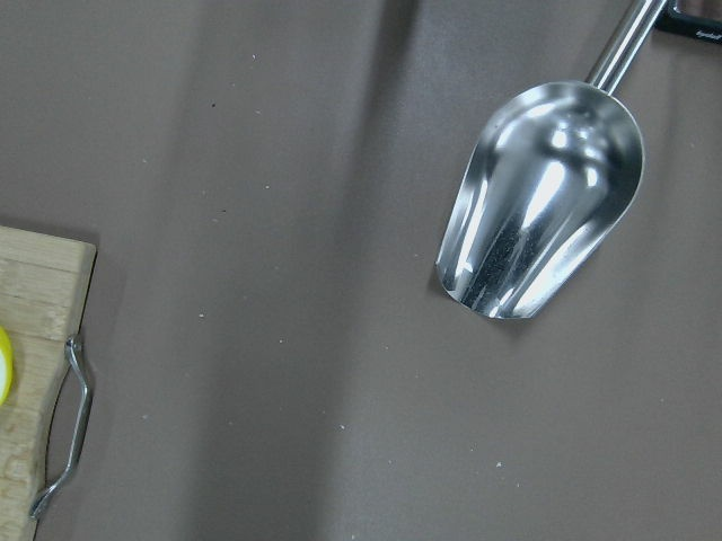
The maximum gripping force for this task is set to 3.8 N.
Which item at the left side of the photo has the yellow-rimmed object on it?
The light-coloured board
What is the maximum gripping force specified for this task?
3.8 N
distance camera the point at (446, 212)
Use a full sentence.
Seen from the camera, the point at (446, 212) lies at a depth of 350 millimeters.
Camera-to-point at (160, 390) range? Use a full sentence.
The range from the camera to the point at (160, 390) is 345 millimeters.
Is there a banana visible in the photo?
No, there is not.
Find the distance between the point at (160, 390) and the metal scoop at (542, 220). Use a full sentence.
In the real scene, the point at (160, 390) and the metal scoop at (542, 220) are separated by 268 millimeters, point to point.
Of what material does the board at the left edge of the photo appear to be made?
Wood
Looking at this photo, what's the depth of the metal scoop at (542, 220)? Use a full sentence.
The distance from the camera to the metal scoop at (542, 220) is 319 millimeters.
